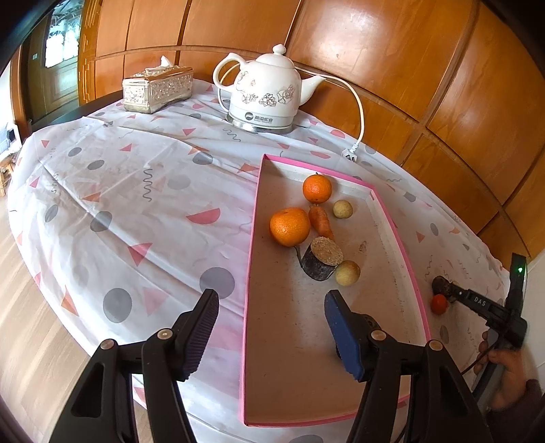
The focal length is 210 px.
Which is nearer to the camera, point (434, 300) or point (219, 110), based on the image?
point (434, 300)

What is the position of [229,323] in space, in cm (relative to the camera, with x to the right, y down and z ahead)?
(-3.3, 6.9, 15.6)

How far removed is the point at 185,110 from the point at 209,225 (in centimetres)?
37.1

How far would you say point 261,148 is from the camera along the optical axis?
0.32 meters

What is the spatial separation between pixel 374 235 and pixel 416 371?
9.54 inches

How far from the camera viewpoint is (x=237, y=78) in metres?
0.34

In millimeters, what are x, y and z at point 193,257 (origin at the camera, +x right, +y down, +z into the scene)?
(-71, 18, 185)

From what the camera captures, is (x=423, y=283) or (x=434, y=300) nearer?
(x=434, y=300)

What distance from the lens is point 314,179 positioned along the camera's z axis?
25.3 centimetres

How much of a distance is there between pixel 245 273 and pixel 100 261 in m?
0.14

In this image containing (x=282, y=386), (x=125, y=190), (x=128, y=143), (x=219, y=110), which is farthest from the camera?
(x=219, y=110)

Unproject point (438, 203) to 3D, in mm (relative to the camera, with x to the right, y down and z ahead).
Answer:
(459, -92, 430)

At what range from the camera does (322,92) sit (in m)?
0.42

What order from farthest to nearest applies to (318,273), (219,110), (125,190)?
(219,110), (125,190), (318,273)

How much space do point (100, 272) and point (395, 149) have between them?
2.020 ft

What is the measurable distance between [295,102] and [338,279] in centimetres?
35.9

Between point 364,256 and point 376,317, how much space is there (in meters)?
0.08

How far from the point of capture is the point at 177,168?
0.856 feet

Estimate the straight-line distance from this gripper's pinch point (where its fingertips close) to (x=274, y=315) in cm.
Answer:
4.9

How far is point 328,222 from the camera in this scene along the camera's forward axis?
23.6cm

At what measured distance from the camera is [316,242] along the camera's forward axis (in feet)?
0.65

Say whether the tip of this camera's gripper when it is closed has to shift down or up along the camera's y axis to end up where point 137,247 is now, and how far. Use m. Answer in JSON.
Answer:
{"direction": "up", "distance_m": 0.025}

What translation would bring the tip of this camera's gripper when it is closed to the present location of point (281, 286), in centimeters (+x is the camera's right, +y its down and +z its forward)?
(1.0, 1.0, 5.6)

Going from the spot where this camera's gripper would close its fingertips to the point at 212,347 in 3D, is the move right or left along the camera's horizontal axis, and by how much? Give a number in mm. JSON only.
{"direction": "left", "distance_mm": 44}

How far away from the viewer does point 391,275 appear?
232 mm

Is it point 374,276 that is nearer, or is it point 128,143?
point 374,276

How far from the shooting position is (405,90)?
0.32 meters
